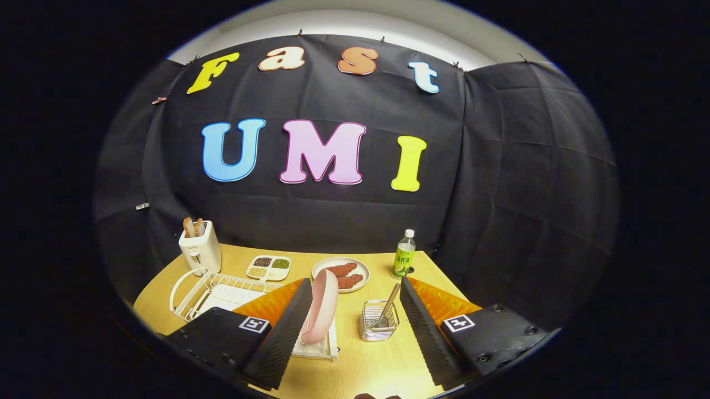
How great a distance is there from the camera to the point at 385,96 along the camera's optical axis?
27.14 inches

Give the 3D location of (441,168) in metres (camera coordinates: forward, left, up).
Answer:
(0.864, -0.426, 0.228)

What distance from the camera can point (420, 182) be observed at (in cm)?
85.3

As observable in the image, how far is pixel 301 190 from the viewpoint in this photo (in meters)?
0.722

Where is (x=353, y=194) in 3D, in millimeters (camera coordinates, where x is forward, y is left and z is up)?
(781, 29, 62)

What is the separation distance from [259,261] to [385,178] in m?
0.657

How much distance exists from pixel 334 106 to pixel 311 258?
0.725 meters

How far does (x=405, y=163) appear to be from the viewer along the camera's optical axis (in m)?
0.807

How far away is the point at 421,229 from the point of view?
3.045 ft

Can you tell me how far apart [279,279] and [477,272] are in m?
0.930

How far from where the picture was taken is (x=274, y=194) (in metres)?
0.697

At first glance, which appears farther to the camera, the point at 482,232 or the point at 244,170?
the point at 482,232

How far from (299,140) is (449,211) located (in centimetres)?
88.8

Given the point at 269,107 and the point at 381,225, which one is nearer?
the point at 269,107

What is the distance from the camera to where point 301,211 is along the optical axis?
74.3 centimetres

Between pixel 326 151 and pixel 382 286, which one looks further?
pixel 326 151

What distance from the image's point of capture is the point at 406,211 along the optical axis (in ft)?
2.866

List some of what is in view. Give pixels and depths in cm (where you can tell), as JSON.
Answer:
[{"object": "light wooden table", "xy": [366, 368]}, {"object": "white wire dish rack", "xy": [206, 288]}, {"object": "green label", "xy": [405, 255], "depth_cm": 52.8}, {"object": "small square metal wire basket", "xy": [379, 322]}, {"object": "round pink plate", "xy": [323, 303]}]
